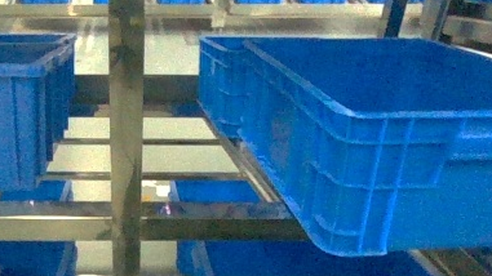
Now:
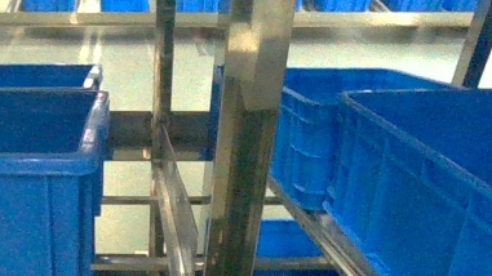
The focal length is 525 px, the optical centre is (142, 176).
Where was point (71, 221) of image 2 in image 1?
[29, 110]
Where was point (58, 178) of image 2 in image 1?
[19, 79]
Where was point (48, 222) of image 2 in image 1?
[12, 112]
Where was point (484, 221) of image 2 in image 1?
[300, 102]
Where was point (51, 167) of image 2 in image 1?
[13, 70]
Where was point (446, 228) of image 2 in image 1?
[288, 116]
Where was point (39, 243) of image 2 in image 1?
[7, 128]
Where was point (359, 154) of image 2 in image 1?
[254, 82]
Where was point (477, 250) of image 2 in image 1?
[298, 124]
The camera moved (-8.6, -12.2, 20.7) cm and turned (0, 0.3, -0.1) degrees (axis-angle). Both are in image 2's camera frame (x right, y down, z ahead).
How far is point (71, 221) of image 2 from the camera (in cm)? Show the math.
Match in image 1: (29, 110)
Lens distortion: small
With the camera's turn undone = (29, 110) rotated by (0, -0.3, 0.1) degrees = (26, 110)
Parallax in y = 110 − 221 = -111 px
Pixels from centre = 110 − 176 = -66 px
Depth = (focal length × move down − pixels from centre × move ahead) ÷ parallax = (525 × (-12.2) − (-66) × 20.7) ÷ (-111) = (-6405 − (-1366.2)) ÷ (-111) = -5038.8 ÷ (-111) = 45.4 cm
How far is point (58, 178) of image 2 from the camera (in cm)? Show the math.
Match in image 1: (19, 79)
Lens distortion: small
With the camera's turn undone = (19, 79) rotated by (0, -0.3, 0.1) degrees = (16, 79)
Parallax in y = 79 − 178 = -99 px
Pixels from centre = 79 − 176 = -97 px
Depth = (focal length × move down − pixels from centre × move ahead) ÷ parallax = (525 × (-12.2) − (-97) × 20.7) ÷ (-99) = (-6405 − (-2007.9)) ÷ (-99) = -4397.1 ÷ (-99) = 44.4 cm
